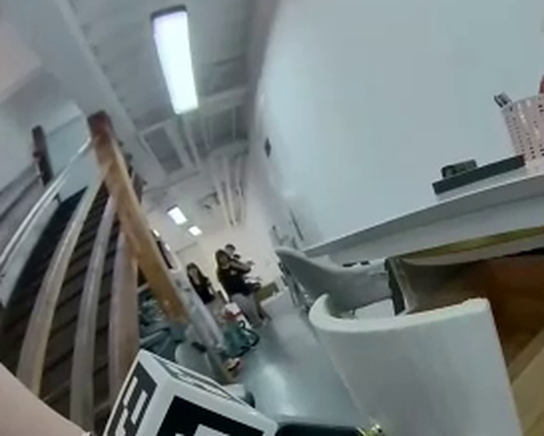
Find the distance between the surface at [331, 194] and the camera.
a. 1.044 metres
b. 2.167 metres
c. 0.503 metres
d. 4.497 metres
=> b
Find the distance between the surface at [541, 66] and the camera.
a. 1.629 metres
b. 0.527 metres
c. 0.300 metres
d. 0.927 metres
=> b
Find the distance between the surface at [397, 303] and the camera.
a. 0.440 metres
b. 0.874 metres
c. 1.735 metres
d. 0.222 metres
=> b
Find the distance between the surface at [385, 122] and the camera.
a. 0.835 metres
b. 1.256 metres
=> b
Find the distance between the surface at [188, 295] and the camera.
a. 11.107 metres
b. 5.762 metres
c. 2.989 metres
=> c
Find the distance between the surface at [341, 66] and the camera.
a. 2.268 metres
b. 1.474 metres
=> b
